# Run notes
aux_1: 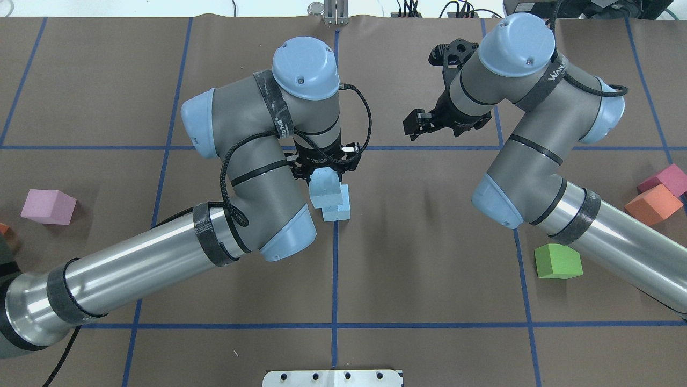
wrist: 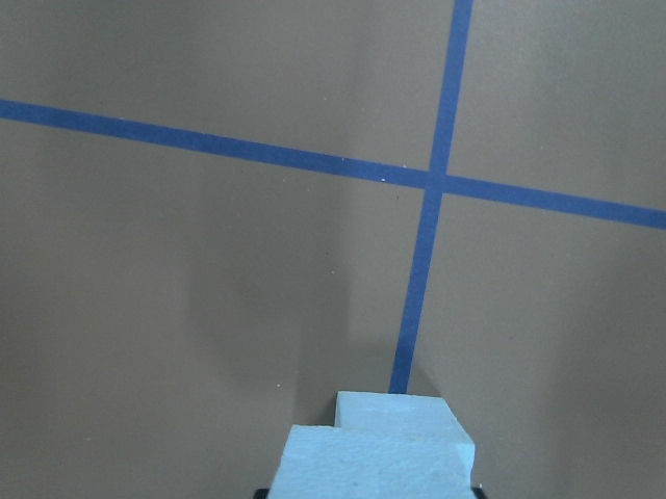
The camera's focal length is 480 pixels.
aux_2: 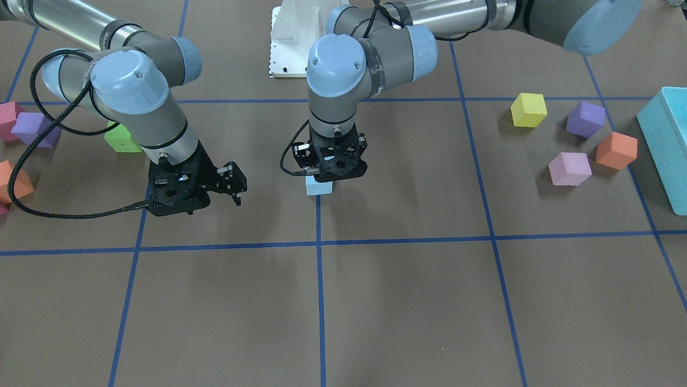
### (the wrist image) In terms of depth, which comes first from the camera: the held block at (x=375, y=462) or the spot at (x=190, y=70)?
held block at (x=375, y=462)

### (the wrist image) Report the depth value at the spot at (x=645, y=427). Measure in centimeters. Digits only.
27.6

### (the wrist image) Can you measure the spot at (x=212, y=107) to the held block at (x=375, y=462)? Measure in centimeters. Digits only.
19.6

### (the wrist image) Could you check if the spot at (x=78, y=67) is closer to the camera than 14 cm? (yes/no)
no

